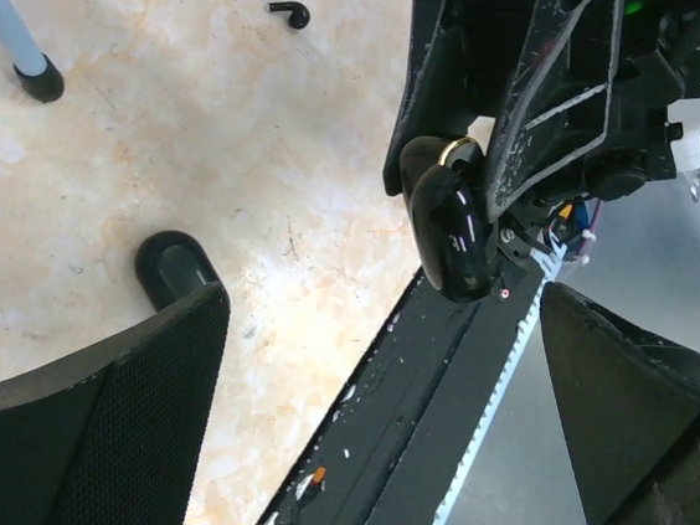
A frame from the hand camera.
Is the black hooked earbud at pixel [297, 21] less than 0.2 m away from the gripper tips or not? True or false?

false

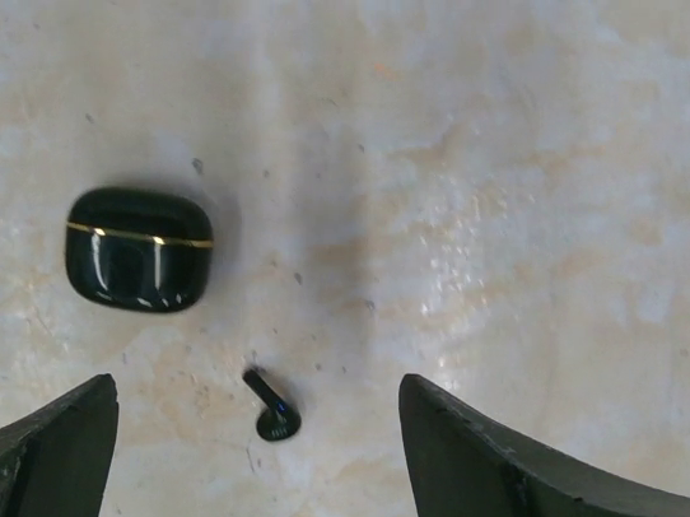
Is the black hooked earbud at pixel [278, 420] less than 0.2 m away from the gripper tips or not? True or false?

true

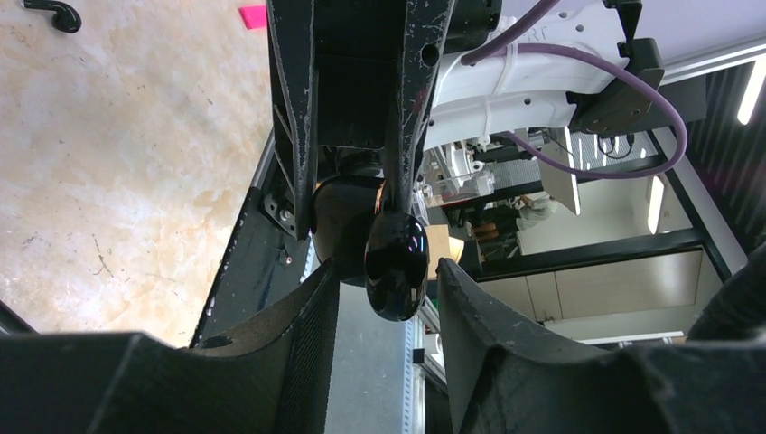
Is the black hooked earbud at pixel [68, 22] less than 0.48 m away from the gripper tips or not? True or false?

true

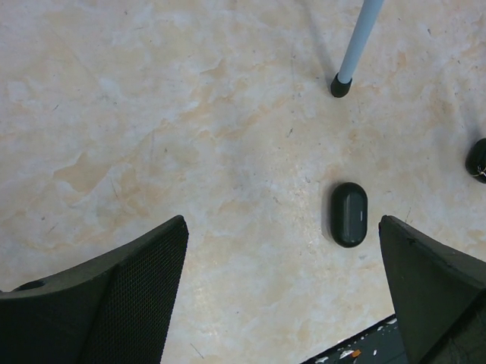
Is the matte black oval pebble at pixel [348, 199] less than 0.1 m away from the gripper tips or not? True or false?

false

